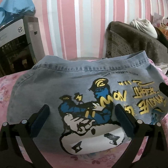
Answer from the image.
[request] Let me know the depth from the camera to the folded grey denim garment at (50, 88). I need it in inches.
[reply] Around 6.0 in.
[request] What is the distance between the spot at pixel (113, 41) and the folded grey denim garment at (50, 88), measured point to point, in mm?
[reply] It comes to 724 mm.
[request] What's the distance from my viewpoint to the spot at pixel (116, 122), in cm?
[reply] It's roughly 9.8 cm from the lens.
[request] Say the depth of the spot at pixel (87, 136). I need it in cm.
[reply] Looks like 8.7 cm.
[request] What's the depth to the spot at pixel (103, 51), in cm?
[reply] Looks like 81.1 cm.
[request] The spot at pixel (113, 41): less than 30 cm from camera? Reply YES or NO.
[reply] NO
